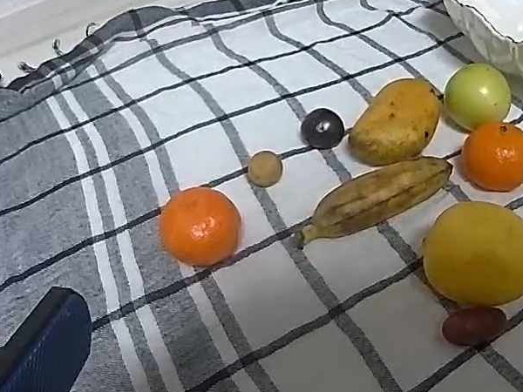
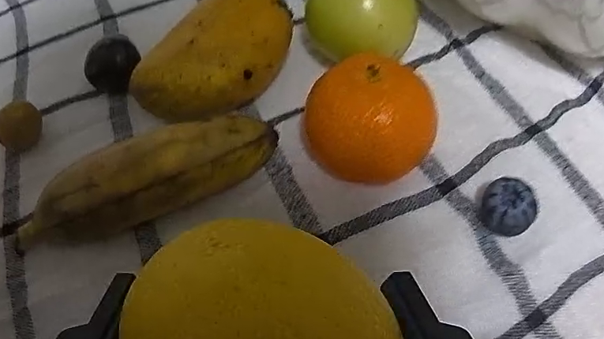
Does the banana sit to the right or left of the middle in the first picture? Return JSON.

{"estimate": "right"}

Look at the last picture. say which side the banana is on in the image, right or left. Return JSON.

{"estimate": "left"}

